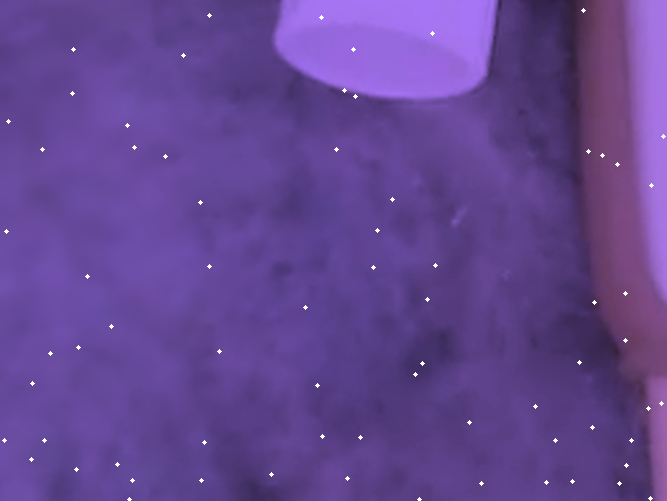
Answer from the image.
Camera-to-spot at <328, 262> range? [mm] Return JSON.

{"answer_mm": 118}

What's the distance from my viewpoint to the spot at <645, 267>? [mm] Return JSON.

{"answer_mm": 112}

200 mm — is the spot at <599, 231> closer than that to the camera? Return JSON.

{"answer": true}

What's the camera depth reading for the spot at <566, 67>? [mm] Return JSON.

{"answer_mm": 122}

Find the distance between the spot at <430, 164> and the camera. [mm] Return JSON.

{"answer_mm": 120}

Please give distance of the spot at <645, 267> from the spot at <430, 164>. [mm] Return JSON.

{"answer_mm": 24}

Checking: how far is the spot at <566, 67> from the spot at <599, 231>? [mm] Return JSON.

{"answer_mm": 19}

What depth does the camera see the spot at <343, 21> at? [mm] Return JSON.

{"answer_mm": 106}

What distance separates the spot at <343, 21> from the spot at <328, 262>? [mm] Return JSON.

{"answer_mm": 26}

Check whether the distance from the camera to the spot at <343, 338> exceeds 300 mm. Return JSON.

{"answer": false}

